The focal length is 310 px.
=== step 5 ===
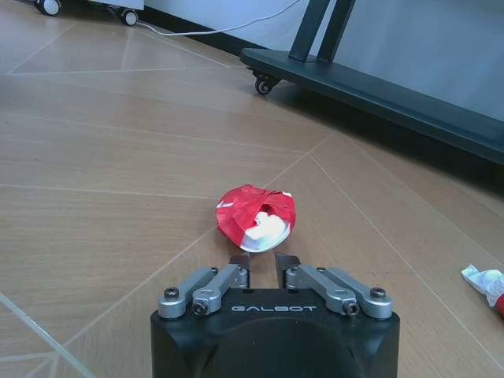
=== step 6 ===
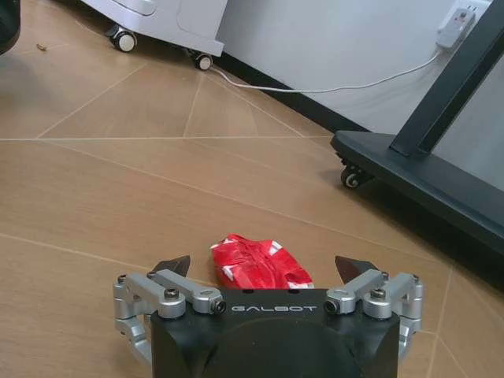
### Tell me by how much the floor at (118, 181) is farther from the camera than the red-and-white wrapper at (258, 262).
7.8 cm

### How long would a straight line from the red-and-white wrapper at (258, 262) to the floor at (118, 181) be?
16.9 cm

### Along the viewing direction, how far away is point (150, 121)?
47.0 cm

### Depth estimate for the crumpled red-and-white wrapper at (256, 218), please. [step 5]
23.3 cm

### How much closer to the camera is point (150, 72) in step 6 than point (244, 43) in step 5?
38.0 cm

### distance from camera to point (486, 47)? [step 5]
80.7 cm

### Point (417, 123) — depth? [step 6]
55.6 cm

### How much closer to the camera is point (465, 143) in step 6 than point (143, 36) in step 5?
20.0 cm

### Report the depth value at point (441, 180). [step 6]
52.5 cm

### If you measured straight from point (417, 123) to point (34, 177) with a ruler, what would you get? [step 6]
58.3 cm

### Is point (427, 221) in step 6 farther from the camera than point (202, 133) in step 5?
yes

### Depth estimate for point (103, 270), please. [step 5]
19.9 cm

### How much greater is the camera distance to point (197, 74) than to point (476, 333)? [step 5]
49.0 cm

